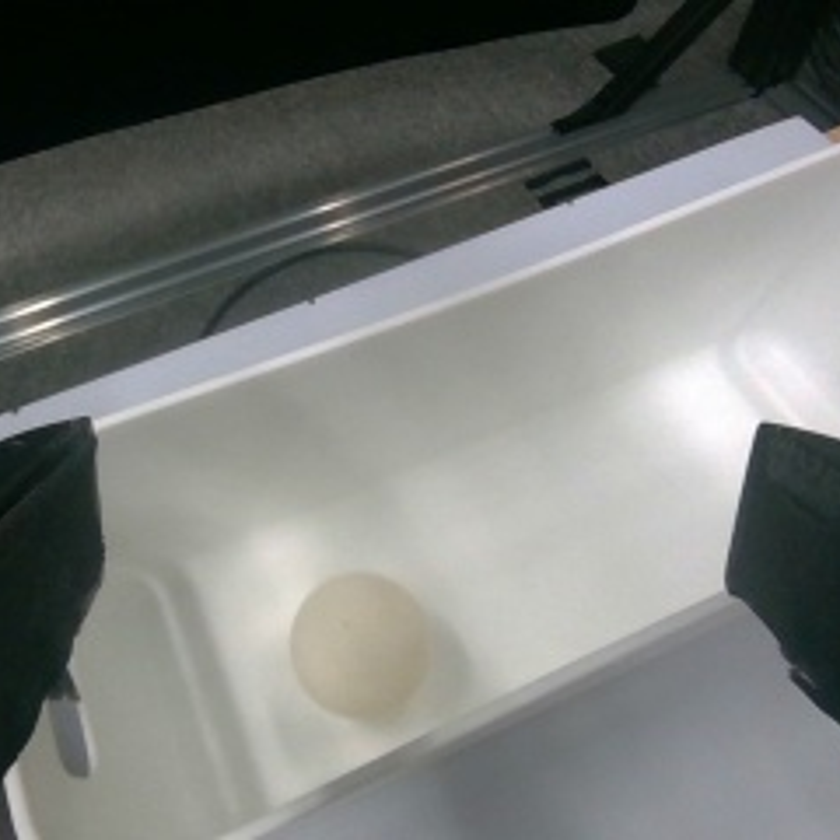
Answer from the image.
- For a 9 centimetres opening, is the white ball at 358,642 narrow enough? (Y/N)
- Y
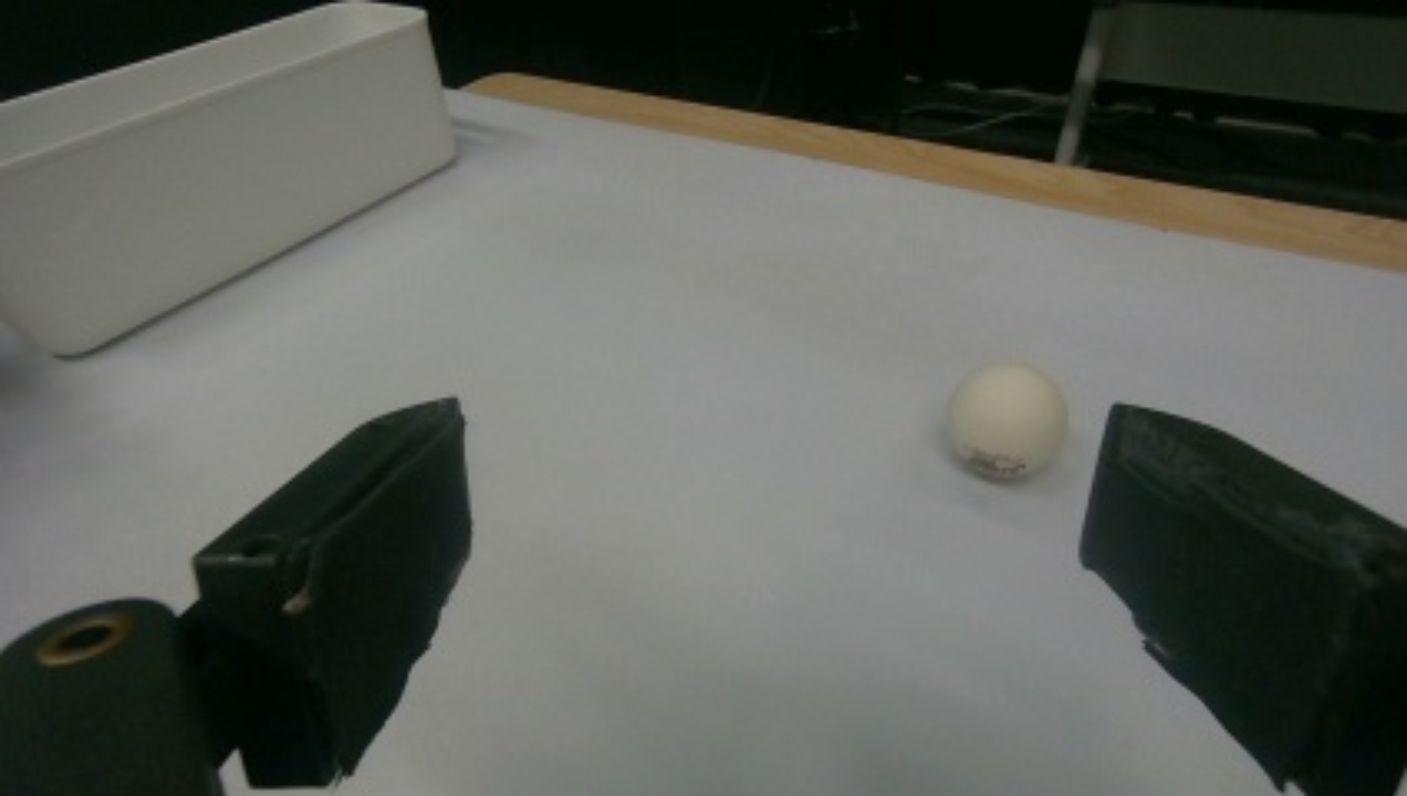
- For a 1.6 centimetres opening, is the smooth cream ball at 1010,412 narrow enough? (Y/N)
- N
